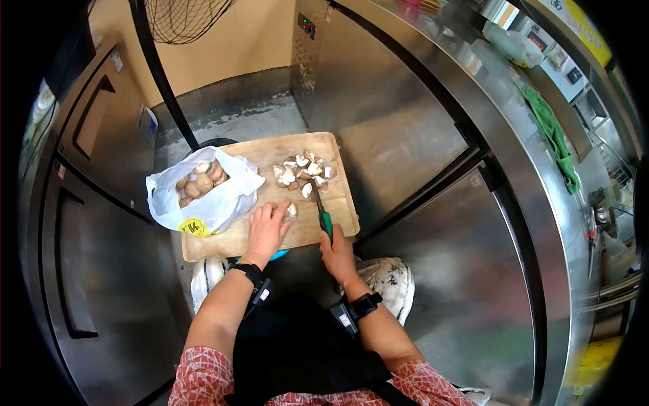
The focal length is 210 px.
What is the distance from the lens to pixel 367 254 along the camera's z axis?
78.8 cm

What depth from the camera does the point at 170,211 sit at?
0.391 m

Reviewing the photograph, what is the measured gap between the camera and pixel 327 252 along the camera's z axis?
15.94 inches

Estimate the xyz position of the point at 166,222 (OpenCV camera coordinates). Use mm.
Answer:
(-390, 34, 371)

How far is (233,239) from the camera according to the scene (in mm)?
474

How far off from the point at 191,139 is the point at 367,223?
692mm

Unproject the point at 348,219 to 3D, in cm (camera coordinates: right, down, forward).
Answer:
(4.1, 2.9, 55.1)

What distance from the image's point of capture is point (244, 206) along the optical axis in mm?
478

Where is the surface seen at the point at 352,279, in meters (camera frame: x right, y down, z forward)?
(0.036, 0.135, 0.377)

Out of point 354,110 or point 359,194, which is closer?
point 359,194

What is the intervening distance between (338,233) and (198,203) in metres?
0.319

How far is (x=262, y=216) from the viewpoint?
45.8 cm

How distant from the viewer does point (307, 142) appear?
607 mm

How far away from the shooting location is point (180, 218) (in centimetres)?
38.3

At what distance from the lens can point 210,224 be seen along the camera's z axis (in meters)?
0.401

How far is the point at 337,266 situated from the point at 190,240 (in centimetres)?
38.8

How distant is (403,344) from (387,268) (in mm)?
174

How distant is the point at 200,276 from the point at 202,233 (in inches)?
4.14

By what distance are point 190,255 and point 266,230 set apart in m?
0.236
